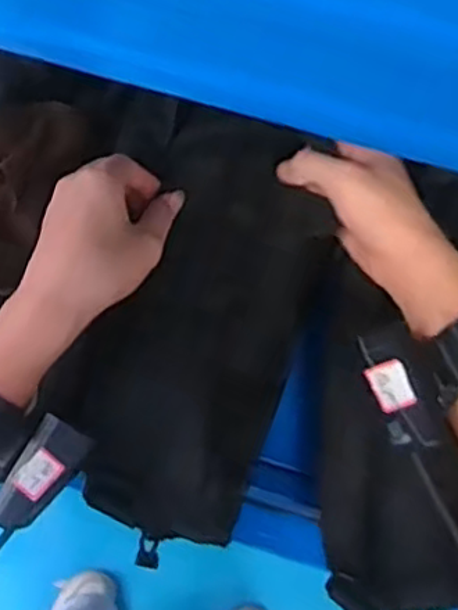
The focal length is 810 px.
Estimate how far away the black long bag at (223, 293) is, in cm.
51.1
